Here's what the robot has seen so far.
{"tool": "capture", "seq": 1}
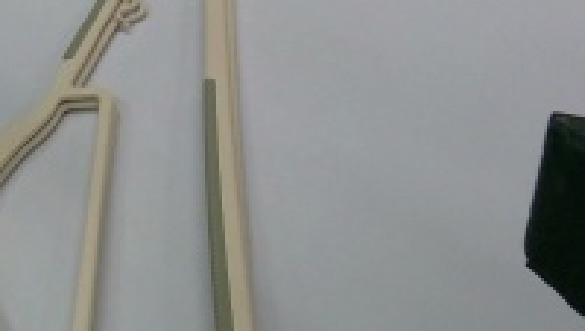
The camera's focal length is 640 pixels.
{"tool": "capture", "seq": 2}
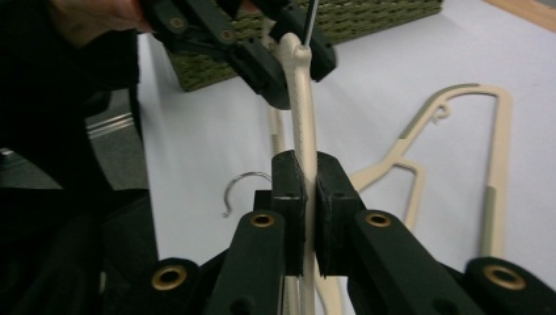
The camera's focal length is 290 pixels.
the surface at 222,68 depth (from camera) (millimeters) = 341
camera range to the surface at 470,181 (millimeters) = 233
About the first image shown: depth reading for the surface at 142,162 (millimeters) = 274
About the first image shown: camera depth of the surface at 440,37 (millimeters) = 341
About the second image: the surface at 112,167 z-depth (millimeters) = 1163
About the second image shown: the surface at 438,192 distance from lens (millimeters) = 230
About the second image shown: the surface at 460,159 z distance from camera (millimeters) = 247
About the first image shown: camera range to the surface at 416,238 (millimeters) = 253
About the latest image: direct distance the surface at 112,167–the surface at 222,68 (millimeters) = 1035
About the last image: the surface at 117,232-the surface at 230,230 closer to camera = surface at 230,230
